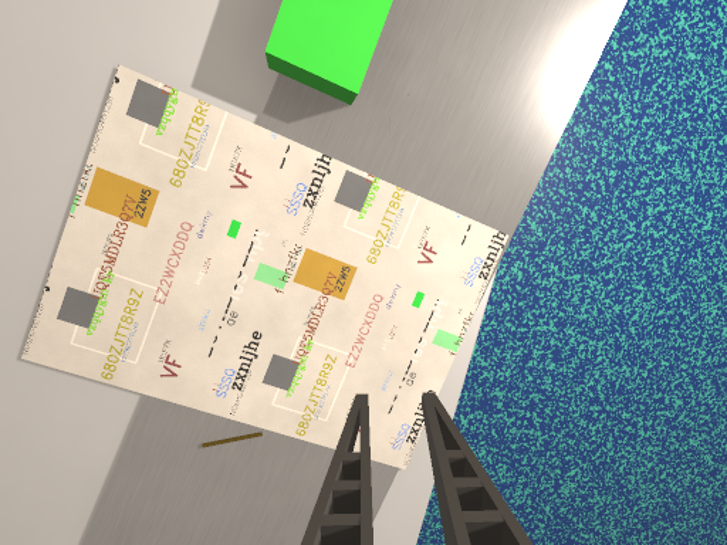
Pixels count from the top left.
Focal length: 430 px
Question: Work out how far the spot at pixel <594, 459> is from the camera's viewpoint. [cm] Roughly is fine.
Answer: About 126 centimetres

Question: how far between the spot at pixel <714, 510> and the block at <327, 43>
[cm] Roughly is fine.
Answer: About 181 centimetres

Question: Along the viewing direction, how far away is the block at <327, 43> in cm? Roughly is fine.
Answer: About 26 centimetres

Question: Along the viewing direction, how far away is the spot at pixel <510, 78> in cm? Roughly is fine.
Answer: About 32 centimetres

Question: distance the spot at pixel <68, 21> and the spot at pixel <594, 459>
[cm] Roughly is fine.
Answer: About 148 centimetres

